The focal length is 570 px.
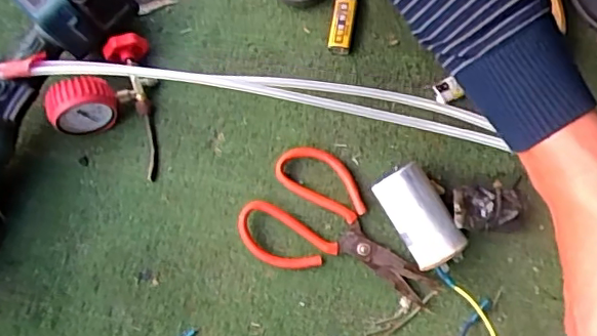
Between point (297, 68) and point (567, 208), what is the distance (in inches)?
13.79

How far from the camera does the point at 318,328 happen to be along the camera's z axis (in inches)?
21.44

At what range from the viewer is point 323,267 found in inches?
21.70

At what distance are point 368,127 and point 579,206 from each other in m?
0.284

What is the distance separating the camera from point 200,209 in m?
0.577

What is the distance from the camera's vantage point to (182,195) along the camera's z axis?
58.4 centimetres

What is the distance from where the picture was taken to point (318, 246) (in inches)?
21.57

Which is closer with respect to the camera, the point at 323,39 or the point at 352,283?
the point at 352,283

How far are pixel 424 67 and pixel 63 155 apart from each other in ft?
1.292

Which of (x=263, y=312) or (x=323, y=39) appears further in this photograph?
(x=323, y=39)

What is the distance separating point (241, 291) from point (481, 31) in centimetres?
34.1

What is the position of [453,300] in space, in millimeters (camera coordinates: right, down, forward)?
(150, 128, 551)

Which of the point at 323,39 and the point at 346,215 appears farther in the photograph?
the point at 323,39

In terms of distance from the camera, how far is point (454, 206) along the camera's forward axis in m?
0.519

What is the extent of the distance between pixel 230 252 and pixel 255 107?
15.2 cm

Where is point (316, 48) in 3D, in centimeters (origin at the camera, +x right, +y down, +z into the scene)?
(1.9, -12.9, 61.8)

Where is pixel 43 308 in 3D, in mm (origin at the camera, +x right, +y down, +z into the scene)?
(-241, 134, 541)

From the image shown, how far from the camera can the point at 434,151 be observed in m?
0.573

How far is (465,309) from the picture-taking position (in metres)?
0.548

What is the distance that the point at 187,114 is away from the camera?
1.979 ft

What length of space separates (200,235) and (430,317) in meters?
0.238
